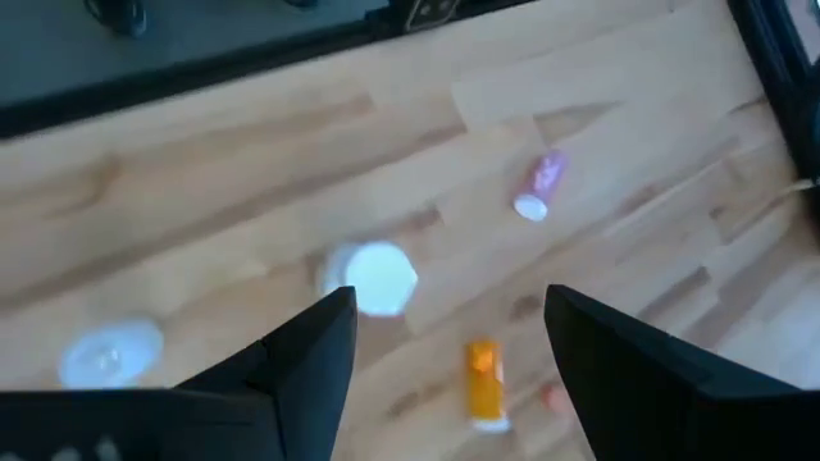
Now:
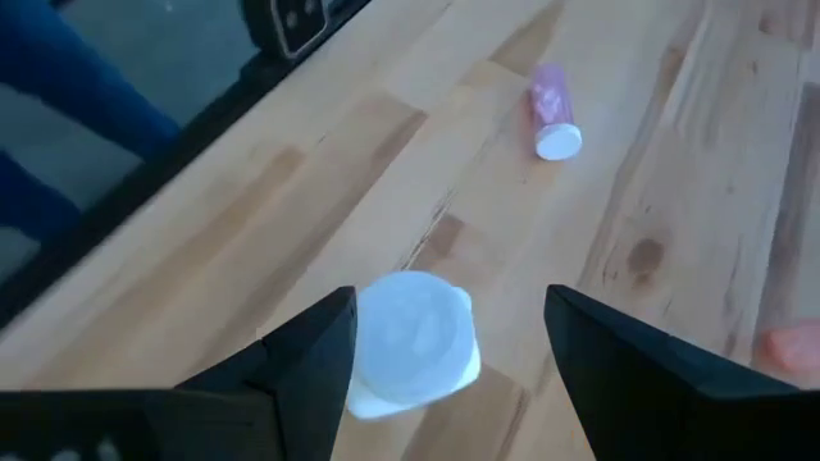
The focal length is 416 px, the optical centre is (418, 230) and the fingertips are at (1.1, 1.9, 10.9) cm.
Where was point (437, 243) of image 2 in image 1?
[418, 222]
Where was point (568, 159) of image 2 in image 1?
[529, 220]
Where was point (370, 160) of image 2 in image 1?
[414, 139]
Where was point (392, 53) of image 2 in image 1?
[475, 67]
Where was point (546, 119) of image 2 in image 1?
[536, 186]
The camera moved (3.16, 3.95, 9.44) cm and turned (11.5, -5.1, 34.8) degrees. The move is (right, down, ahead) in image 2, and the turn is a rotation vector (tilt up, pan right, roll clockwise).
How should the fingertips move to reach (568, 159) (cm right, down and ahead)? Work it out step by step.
Same point in image 1: (529, 220)
Lens distortion: small
Without the rotation = (529, 220) rotated by (-11.5, 5.1, -34.8) degrees = (566, 225)
Shift in y = 225 - 159 = 66 px
Pixels from centre = 225 - 230 = -5 px
Depth = (focal length * move down - pixels from centre * move ahead) / shift = (416 * 3.95 - (-5) * 9.44) / 66 = (1643.2 - (-47.2)) / 66 = 1690.4 / 66 = 25.6 cm
Right of the camera = (x - centre x) * depth / focal length = (568 - 418) * 25.6 / 416 = 9.2 cm
Down from the camera = (y - centre y) * depth / focal length = (159 - 230) * 25.6 / 416 = -4.4 cm
Offset = (right, down, depth) - fingertips = (9.2, -4.4, 25.6) - (1.1, 1.9, 10.9) = (8.1, -6.3, 14.7) cm
Between the fingers? no
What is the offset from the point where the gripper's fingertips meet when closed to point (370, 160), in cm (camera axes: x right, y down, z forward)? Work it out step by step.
Same point in image 1: (414, 139)
Lens distortion: small
Without the rotation = (414, 139) rotated by (-11.5, 5.1, -34.8) degrees = (423, 226)
Shift in y = 226 - 160 = 66 px
Pixels from centre = 226 - 230 = -4 px
Depth = (focal length * move down - pixels from centre * move ahead) / shift = (416 * 3.95 - (-4) * 9.44) / 66 = (1643.2 - (-37.76)) / 66 = 1680.96 / 66 = 25.5 cm
Right of the camera = (x - centre x) * depth / focal length = (370 - 418) * 25.5 / 416 = -2.9 cm
Down from the camera = (y - centre y) * depth / focal length = (160 - 230) * 25.5 / 416 = -4.3 cm
Offset = (right, down, depth) - fingertips = (-2.9, -4.3, 25.5) - (1.1, 1.9, 10.9) = (-4.0, -6.2, 14.6) cm
Between the fingers? no
